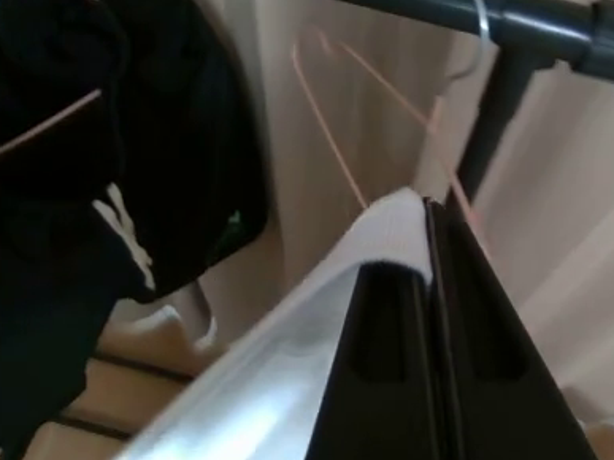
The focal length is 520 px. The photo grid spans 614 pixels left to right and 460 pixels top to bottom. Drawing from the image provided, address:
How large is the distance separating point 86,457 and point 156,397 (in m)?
0.187

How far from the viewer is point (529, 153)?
57.7cm

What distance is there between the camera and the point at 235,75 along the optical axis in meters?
0.617

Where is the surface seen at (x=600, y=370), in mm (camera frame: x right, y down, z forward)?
(630, 302, 1011)

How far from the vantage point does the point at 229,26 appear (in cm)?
55.4

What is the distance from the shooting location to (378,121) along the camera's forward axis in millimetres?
592

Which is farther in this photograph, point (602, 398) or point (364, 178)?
point (602, 398)

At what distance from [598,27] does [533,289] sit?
2.368 feet

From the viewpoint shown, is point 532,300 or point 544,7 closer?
point 544,7

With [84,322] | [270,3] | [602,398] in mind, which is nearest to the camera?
[270,3]

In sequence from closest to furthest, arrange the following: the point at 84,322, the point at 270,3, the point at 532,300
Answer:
1. the point at 270,3
2. the point at 84,322
3. the point at 532,300

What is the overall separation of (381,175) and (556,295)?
16.14 inches

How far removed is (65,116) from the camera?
1.715ft

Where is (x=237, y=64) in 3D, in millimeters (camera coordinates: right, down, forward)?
(-76, -188, 601)

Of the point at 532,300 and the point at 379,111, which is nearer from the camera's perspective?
the point at 379,111

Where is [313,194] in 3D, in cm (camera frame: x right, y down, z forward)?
(1.3, -5.2, 75.9)

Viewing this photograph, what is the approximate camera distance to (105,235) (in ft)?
1.753

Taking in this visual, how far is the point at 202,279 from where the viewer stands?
4.040 feet

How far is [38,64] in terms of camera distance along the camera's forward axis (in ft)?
1.632

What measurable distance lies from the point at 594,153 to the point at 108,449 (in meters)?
1.177

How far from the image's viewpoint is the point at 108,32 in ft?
1.729

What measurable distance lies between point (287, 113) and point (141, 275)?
25.4 centimetres

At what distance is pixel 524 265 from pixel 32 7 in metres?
0.714
